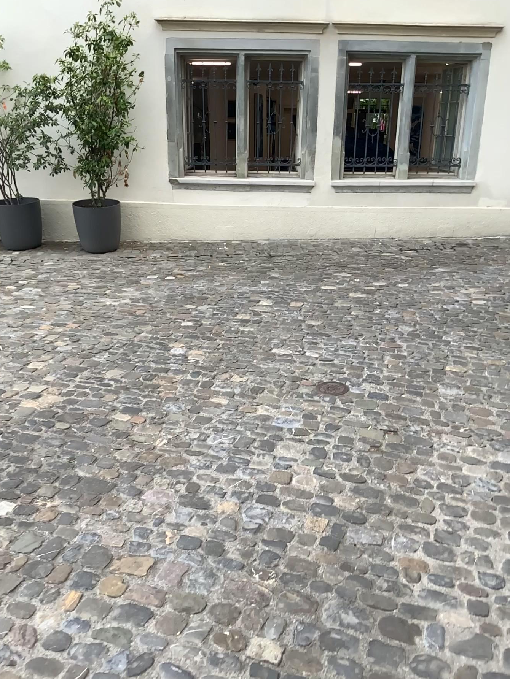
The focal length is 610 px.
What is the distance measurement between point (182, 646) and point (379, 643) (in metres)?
0.59

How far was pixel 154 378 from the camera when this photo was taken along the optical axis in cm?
363

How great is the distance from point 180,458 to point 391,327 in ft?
7.06

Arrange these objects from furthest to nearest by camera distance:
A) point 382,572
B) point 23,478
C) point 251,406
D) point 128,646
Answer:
point 251,406 → point 23,478 → point 382,572 → point 128,646

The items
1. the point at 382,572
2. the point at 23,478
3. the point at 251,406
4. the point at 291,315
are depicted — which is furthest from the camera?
the point at 291,315

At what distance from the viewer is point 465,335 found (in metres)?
4.18

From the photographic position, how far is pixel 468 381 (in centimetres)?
352

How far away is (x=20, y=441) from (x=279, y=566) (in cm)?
153

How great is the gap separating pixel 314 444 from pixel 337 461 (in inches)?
7.1

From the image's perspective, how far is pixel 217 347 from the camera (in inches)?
161

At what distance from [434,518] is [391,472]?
1.09ft

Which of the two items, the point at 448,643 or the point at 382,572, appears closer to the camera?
the point at 448,643

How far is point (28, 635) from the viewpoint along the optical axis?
186 cm

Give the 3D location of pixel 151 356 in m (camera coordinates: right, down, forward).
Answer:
(-0.68, 0.11, 3.97)

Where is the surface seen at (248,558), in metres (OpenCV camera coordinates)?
(-0.02, 0.78, 2.17)

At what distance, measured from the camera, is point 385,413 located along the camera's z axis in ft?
10.5

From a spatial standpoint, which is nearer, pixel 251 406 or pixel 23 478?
pixel 23 478

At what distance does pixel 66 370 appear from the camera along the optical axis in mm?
3777

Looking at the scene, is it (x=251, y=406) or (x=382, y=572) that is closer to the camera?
(x=382, y=572)

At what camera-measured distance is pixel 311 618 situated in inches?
75.4

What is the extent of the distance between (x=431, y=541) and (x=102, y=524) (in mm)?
1248

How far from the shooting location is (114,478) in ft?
8.75

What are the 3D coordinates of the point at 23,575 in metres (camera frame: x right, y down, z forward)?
(-0.80, 0.82, 2.11)
